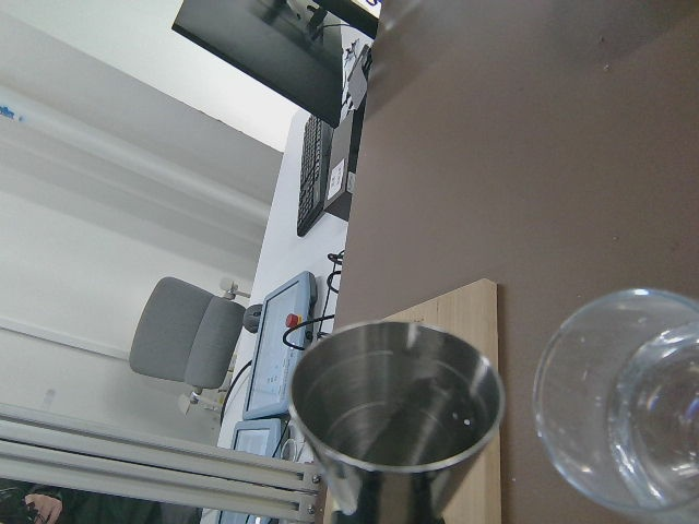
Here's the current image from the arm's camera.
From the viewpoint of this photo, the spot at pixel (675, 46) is 0.406 metres away.
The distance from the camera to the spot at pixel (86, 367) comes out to 2.294 metres.
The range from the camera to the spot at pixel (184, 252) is 2.744 metres.
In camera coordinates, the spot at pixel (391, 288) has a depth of 0.635 metres.
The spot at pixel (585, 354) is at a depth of 0.176 metres.
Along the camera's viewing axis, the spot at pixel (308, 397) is 0.182 metres out.
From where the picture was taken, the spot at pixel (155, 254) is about 2.655 metres away.
